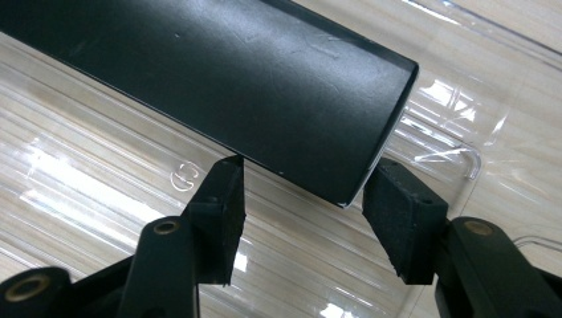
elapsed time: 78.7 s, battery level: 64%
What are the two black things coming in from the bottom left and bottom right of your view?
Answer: They are the fingers of my gripper.
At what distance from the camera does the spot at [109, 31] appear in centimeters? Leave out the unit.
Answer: 8
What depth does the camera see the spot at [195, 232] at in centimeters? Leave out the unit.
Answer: 7
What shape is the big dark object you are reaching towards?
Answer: It is a long rectangle with sharp corners.
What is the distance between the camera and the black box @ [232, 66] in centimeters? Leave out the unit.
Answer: 8
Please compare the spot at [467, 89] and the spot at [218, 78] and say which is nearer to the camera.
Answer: spot at [218, 78]
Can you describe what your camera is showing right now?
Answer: A dark rectangular object sits between and beyond two black gripper fingers, above clear ridged plastic on a pale surface.
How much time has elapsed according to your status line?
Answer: 78.7 seconds
